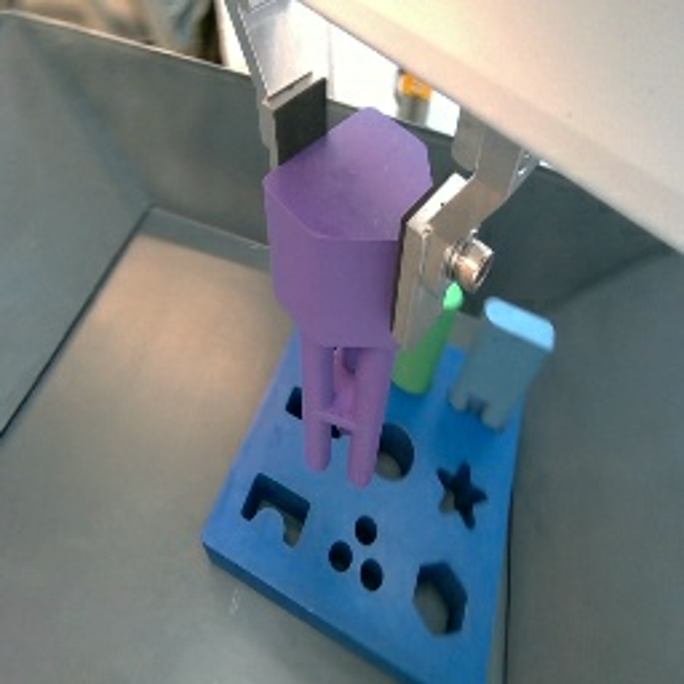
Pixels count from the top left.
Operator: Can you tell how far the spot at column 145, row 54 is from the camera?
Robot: It's roughly 46.0 cm from the lens.
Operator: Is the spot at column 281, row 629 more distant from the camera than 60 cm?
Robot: No
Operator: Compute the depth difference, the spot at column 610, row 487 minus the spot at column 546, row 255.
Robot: Estimated -10.4 cm.
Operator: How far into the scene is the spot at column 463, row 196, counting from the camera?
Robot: It's roughly 11.0 cm from the lens.
